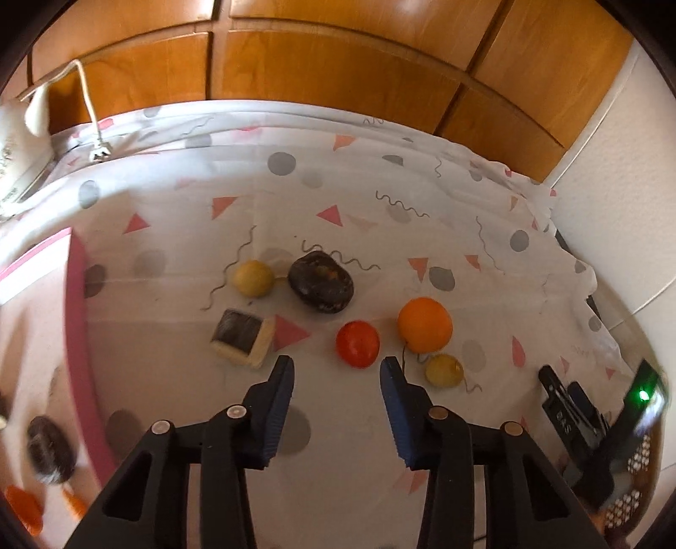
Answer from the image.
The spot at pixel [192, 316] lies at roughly 152 mm from the camera.
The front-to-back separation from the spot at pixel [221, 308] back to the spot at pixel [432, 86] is 131 mm.
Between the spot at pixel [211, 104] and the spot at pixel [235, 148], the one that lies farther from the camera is the spot at pixel [211, 104].
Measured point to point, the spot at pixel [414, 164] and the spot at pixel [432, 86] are 175 mm apart.
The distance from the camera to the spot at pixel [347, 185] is 264 mm.
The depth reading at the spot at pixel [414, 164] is 290 mm.
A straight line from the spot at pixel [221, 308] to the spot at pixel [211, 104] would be 307 mm long.
